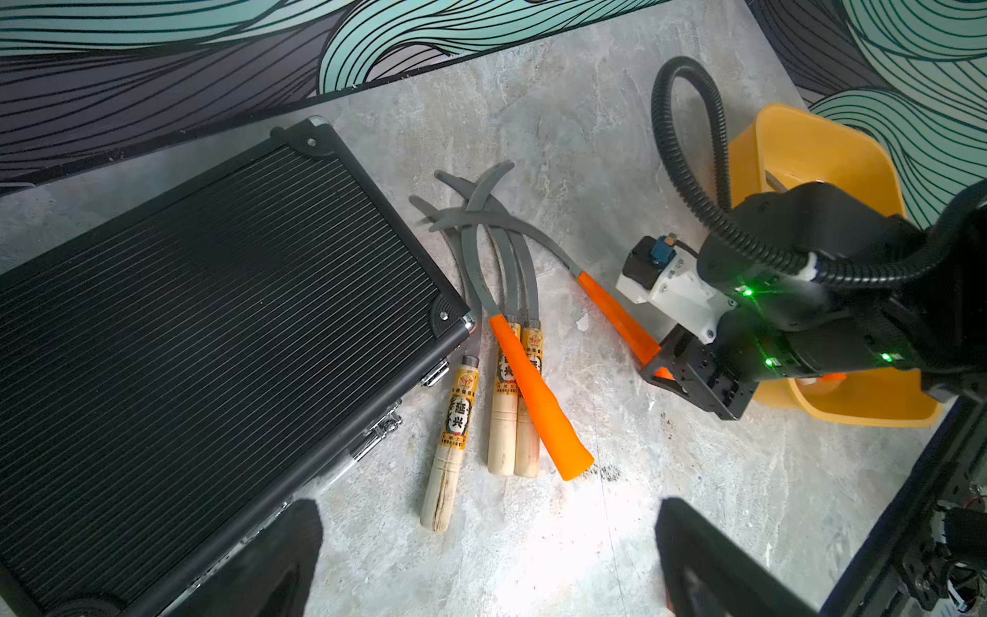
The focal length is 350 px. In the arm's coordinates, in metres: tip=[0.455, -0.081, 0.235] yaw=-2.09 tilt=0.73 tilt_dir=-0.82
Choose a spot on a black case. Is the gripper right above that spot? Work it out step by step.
Black case: pixel (213, 320)
Spot straight below the gripper: (423, 432)
Offset right in the image ~ -0.145 m
Offset up in the image ~ 0.078 m
Image right, in the arm's axes = (cos(yaw), sin(yaw)) = (cos(-2.09), sin(-2.09)) = (-0.496, -0.868)
Image up, in the arm's axes = (-sin(yaw), cos(yaw)) = (0.868, -0.496)
Move = offset right * image right + offset up * image up = -0.145 * (-0.496, -0.868) + 0.078 * (0.868, -0.496) = (0.140, 0.087) m
New position = tip + move = (0.455, -0.081) + (0.140, 0.087) = (0.595, 0.006) m
Distance to move = sqrt(0.140**2 + 0.087**2) = 0.165 m
Lined up (within 0.02 m)? 0.165 >= 0.02, so no
